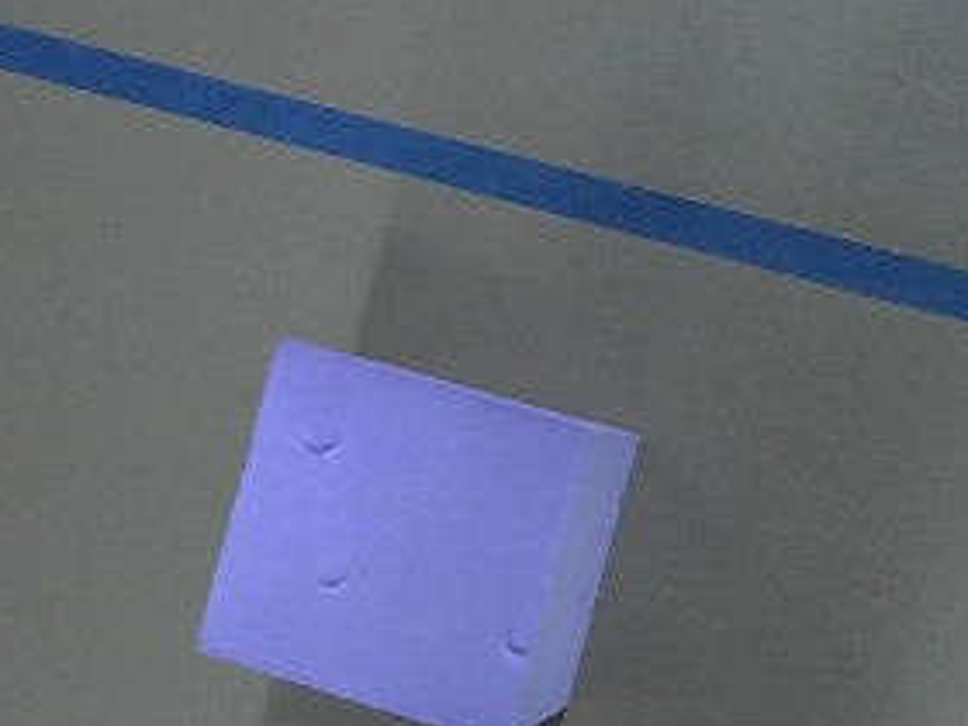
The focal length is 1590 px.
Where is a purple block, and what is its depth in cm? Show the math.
Pixel: (423, 527)
Opposite edges: (372, 703), (459, 389)
Apparent size = sqrt((459 - 372)**2 + (703 - 389)**2) = 326 px
Real size ~ 5.9 cm
Distance from the camera = focal length * real size / apparent size = 1590 * 5.9 / 326 = 28.8 cm
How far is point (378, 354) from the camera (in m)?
0.352
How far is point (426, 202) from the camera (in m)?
0.349
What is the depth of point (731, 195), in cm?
33.8
